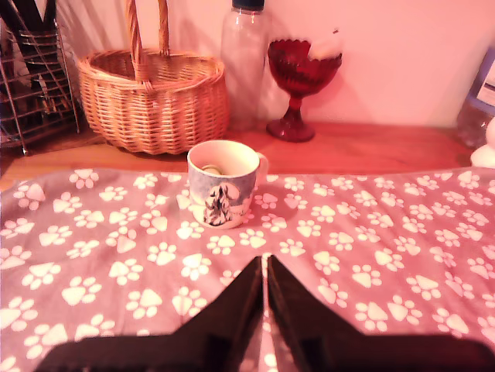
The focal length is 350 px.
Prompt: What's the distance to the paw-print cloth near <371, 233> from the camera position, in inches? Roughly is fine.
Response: 17 in.

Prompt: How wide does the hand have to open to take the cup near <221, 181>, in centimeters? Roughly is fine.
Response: 8 cm.

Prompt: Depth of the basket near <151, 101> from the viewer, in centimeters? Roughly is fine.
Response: 47 cm.

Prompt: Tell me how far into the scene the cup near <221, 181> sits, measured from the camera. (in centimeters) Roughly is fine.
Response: 37 cm.

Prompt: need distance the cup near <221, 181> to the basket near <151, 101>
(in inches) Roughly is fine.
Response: 7 in.

